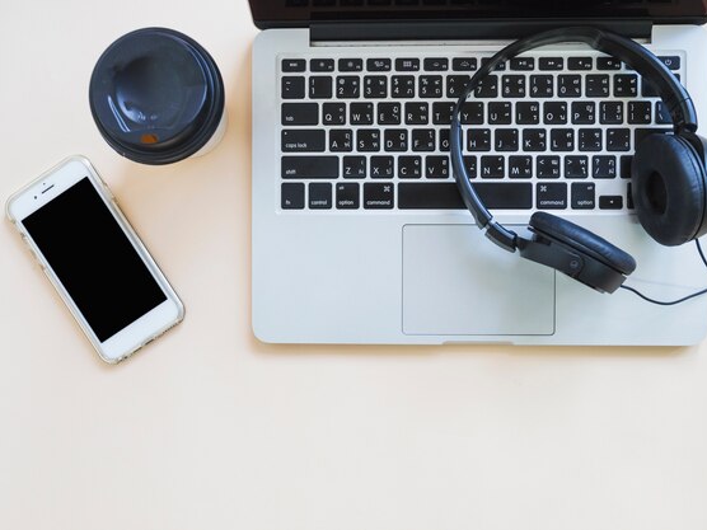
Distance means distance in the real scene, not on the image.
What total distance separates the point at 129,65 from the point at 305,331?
0.89 ft

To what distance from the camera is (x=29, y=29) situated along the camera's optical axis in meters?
0.59

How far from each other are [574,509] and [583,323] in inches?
6.8

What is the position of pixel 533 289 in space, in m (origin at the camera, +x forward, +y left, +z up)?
(0.55, -0.16, -0.02)

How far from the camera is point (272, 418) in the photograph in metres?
0.58

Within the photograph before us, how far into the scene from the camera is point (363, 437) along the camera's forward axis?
1.88ft

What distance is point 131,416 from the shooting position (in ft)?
1.91

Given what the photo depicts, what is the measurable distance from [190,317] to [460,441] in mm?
278

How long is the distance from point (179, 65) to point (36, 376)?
1.07 ft

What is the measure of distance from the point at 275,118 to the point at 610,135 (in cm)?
30

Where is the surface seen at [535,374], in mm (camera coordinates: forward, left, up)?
(572, -169, -101)

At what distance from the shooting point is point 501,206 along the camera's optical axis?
1.80ft

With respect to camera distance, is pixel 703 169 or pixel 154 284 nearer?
pixel 703 169

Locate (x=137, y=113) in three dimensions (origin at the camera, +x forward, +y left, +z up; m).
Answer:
(0.51, 0.18, 0.13)

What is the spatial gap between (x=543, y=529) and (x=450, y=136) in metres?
0.37

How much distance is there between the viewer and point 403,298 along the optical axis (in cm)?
55

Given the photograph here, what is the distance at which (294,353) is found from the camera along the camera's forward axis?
1.89 feet

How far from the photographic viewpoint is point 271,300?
0.56 metres

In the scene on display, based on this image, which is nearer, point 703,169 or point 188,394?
point 703,169

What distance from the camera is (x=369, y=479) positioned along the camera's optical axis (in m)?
0.57

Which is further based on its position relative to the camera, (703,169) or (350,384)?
(350,384)
